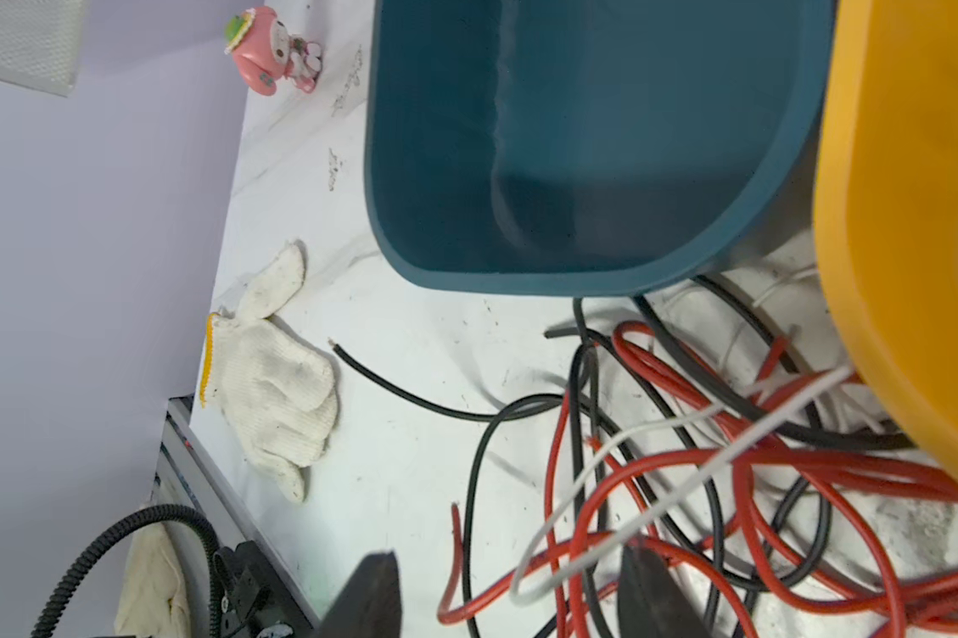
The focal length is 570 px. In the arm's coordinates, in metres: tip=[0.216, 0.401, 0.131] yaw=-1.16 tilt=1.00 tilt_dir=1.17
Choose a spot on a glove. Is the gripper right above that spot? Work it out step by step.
Glove: at (277, 384)
Going straight down, the gripper lands at: (748, 489)
Offset right in the image ≈ -0.295 m
Offset up in the image ≈ 0.023 m
Image right, in the arm's axes = (cos(yaw), sin(yaw)) = (cos(-1.16), sin(-1.16)) = (0.399, -0.917)
Image up, in the arm's axes = (-sin(yaw), cos(yaw)) = (0.917, 0.399)
Move = offset right * image right + offset up * image up = -0.295 * (0.399, -0.917) + 0.023 * (0.917, 0.399) = (-0.097, 0.280) m
Goal = tip + move = (0.216, 0.401) + (-0.097, 0.280) = (0.119, 0.681) m
Length of the move = sqrt((-0.097)^2 + 0.280^2) = 0.296 m
Lined up (within 0.02 m)? 0.296 >= 0.02, so no
